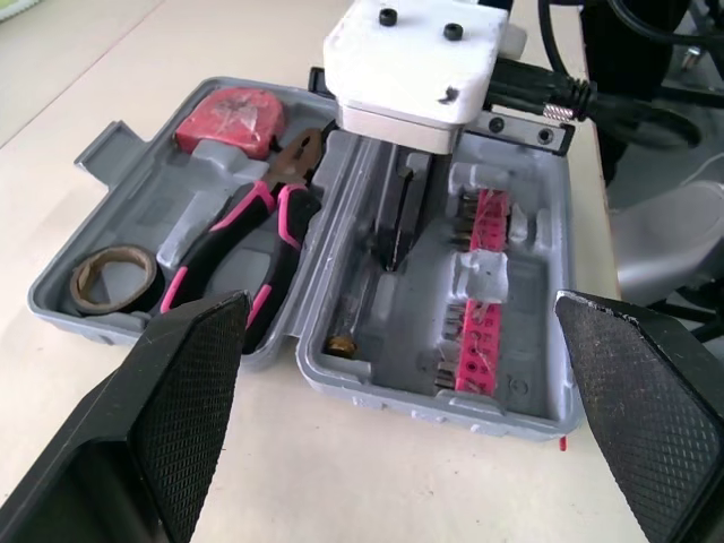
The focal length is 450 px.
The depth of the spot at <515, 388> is 8 inches.
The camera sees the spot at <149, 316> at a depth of 8 inches.
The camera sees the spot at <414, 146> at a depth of 5 inches.
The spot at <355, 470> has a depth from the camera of 7 inches.
